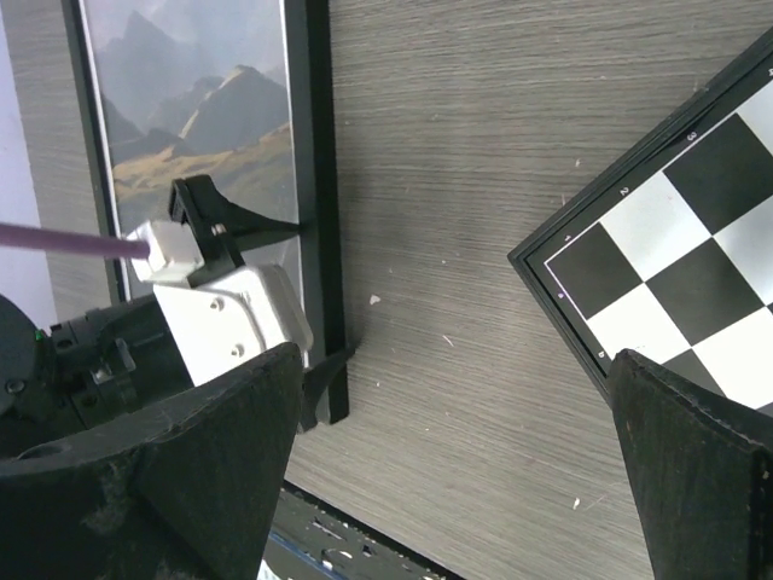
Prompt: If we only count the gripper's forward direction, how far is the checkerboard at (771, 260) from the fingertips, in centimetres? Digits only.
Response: 6.3

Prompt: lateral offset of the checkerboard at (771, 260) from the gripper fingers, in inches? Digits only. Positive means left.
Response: -5.0

